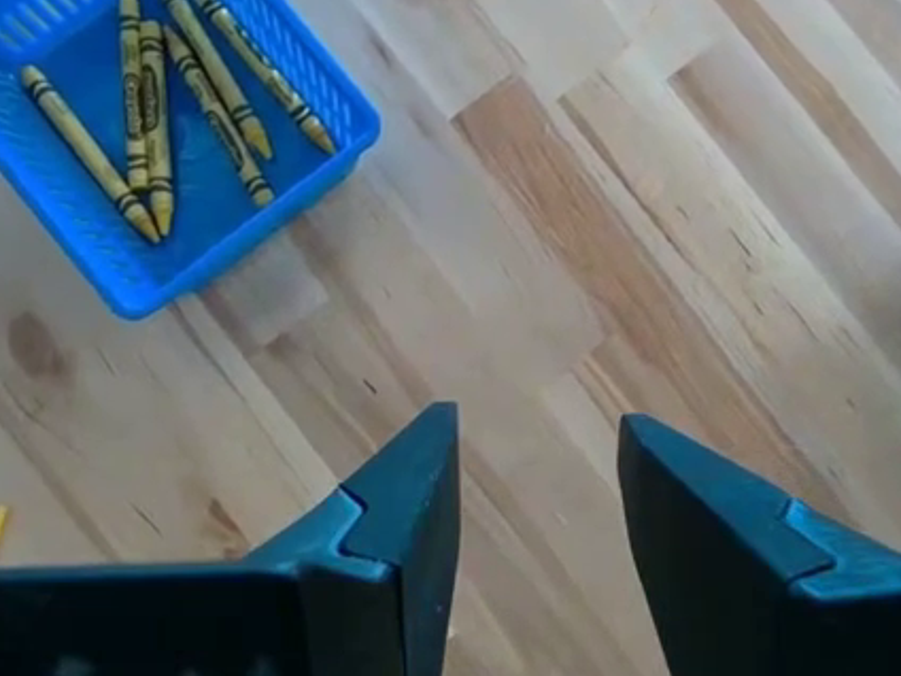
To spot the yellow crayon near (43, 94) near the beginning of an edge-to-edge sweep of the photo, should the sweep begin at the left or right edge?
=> left
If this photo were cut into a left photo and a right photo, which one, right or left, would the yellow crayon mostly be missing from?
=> right
